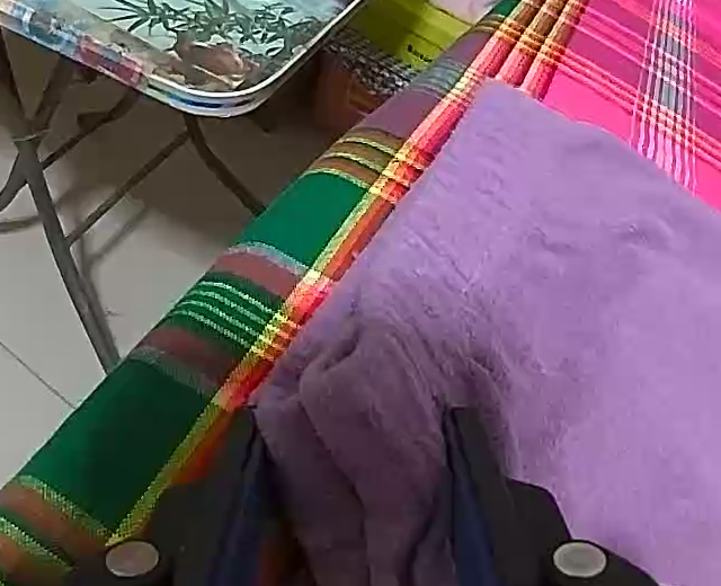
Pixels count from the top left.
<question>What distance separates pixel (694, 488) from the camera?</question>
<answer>13.2 centimeters</answer>
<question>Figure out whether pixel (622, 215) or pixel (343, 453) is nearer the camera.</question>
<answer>Pixel (343, 453)</answer>
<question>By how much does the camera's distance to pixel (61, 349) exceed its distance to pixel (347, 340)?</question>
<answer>73.6 centimeters</answer>
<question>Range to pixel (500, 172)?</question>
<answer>17.2 centimeters</answer>
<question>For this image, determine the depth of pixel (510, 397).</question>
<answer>13.1 centimeters</answer>
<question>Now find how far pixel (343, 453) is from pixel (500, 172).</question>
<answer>8.9 centimeters</answer>
